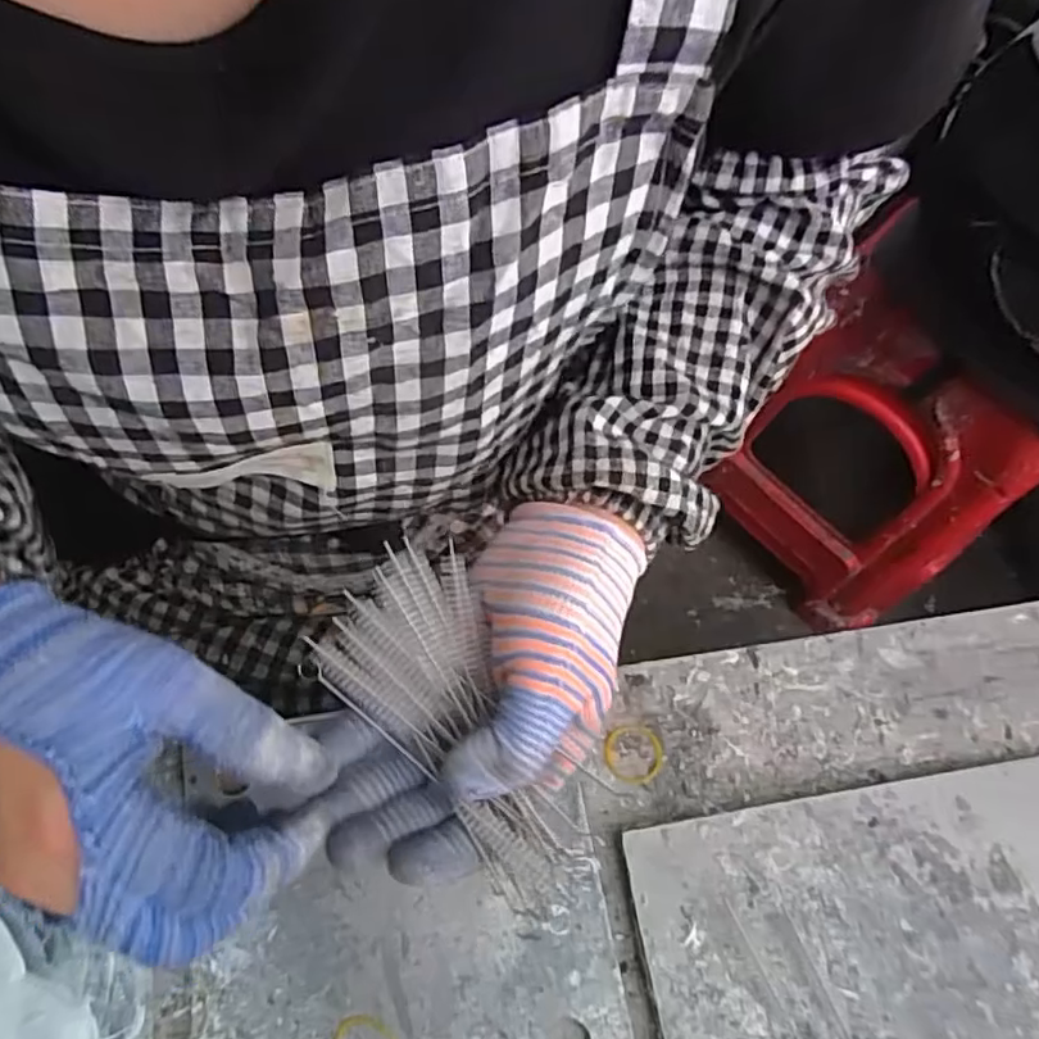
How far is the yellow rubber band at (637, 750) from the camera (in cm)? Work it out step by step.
Endpoints: (634, 722), (634, 786)
True size ≈ 3.3 cm
Apparent size = 786 - 722 = 64 px
Focal length ≈ 740 px
Distance from the camera = focal length * true size / apparent size = 740 * 3.3 / 64 = 38.2 cm
